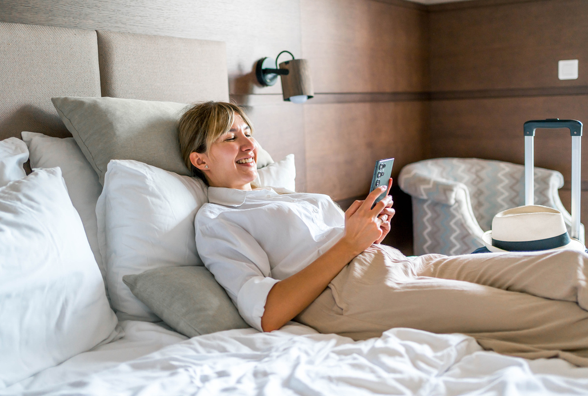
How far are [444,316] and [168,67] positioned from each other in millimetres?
1275

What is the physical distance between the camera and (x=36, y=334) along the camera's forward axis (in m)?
1.16

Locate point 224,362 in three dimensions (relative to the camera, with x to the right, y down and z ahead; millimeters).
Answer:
(-140, 330, 1115)

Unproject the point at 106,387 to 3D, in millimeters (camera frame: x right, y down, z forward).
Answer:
(-337, 341, 1002)

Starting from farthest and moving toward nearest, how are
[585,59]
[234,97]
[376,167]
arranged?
[585,59]
[234,97]
[376,167]

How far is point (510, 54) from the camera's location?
3368 millimetres

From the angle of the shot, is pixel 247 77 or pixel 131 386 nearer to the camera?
pixel 131 386

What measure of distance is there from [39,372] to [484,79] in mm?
3118

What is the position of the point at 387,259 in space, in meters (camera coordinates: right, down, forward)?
(0.24, 0.16, 1.42)

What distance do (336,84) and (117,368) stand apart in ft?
6.97

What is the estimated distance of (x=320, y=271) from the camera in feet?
4.50

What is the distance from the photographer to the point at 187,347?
3.86 ft

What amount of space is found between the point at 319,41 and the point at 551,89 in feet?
4.92

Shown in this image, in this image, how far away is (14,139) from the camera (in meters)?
1.49

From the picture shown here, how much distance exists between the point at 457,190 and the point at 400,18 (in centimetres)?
124

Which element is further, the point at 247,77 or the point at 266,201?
the point at 247,77

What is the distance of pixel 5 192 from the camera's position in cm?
125

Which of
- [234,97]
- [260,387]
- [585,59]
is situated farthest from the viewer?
[585,59]

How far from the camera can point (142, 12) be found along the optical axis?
195 centimetres

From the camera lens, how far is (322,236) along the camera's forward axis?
1.56 metres

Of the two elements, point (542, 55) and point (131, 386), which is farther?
point (542, 55)

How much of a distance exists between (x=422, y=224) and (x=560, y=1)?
1577 mm

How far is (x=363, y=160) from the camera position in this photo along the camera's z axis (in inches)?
123
